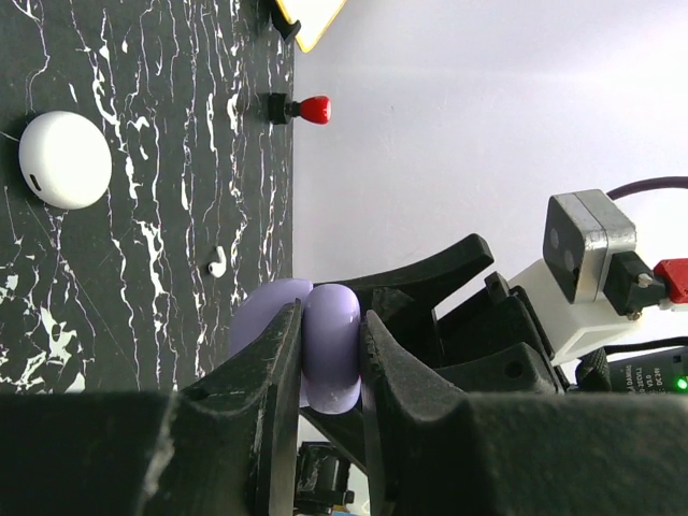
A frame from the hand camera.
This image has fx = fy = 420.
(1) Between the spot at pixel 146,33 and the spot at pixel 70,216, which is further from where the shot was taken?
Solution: The spot at pixel 146,33.
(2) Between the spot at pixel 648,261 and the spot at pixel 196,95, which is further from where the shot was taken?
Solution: The spot at pixel 648,261.
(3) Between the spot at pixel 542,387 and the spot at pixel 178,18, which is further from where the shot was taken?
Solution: The spot at pixel 178,18.
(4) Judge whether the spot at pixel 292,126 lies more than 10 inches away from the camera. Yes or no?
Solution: Yes.
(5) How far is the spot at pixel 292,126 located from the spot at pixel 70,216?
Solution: 18.7 inches.
